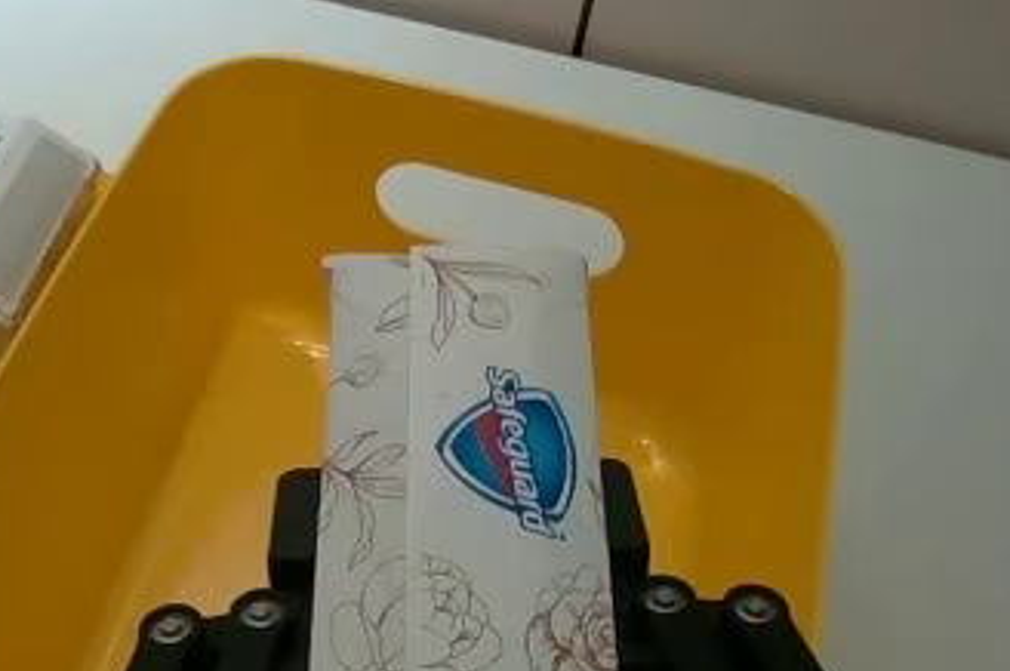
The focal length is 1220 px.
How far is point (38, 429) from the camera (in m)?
0.319
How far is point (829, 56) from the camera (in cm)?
50.0
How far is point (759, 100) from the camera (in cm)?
53.3
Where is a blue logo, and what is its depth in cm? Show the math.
Pixel: (509, 444)
Endpoints: (467, 409), (574, 487)
Apparent span = √((574 - 467)² + (487 - 409)²) = 132 px
Physical span ≈ 1.7 cm
Distance from the camera = focal length × physical span / apparent span = 1220 × 1.7 / 132 = 15.7 cm
